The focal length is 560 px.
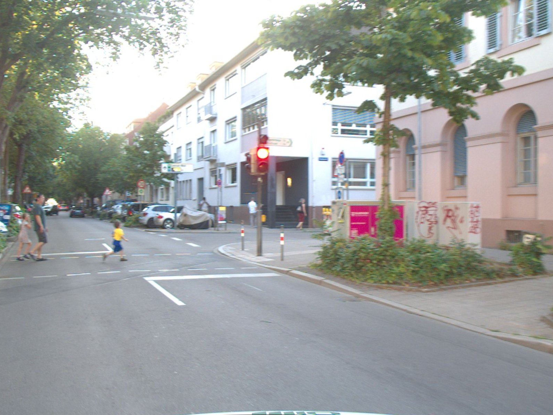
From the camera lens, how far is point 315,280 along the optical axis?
11908mm

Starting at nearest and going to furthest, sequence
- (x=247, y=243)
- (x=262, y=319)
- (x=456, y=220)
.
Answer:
1. (x=262, y=319)
2. (x=456, y=220)
3. (x=247, y=243)

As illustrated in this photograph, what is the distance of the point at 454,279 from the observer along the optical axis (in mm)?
10930

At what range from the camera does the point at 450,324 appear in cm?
778

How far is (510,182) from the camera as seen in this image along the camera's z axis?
1632 centimetres

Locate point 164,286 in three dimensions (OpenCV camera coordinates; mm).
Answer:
(-2200, 1473, 10911)

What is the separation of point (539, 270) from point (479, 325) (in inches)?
188

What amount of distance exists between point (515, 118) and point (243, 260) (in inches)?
343

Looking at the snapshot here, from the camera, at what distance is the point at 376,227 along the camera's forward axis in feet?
45.7

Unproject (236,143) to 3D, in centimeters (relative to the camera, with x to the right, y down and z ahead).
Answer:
(-272, -417, 3831)

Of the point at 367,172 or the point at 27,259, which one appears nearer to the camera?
the point at 27,259

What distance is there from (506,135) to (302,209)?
53.8 ft

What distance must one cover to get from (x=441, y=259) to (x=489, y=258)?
9.33 ft

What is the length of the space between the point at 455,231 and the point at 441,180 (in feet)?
16.3

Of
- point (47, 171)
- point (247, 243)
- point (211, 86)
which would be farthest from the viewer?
point (47, 171)

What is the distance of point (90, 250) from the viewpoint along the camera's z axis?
1886cm

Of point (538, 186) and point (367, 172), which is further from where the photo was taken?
point (367, 172)

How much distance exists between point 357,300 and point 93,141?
211 feet

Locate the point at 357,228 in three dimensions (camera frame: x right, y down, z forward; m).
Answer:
(2.00, 0.49, 13.73)

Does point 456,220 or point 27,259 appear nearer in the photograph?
point 456,220

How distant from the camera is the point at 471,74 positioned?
37.9 ft

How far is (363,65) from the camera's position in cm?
1027

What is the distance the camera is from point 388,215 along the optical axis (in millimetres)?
11943
